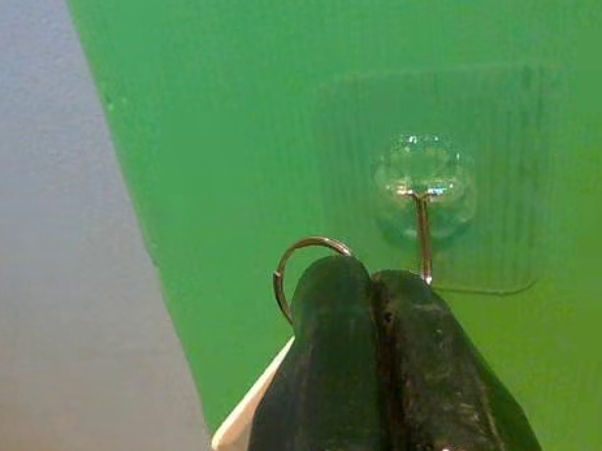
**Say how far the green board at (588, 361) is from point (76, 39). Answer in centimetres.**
Approx. 18.2 centimetres

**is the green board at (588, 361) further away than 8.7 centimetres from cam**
Yes

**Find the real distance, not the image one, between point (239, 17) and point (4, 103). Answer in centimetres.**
Approx. 12.2 centimetres

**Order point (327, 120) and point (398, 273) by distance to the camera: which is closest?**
Point (398, 273)

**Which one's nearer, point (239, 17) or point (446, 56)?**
Point (446, 56)

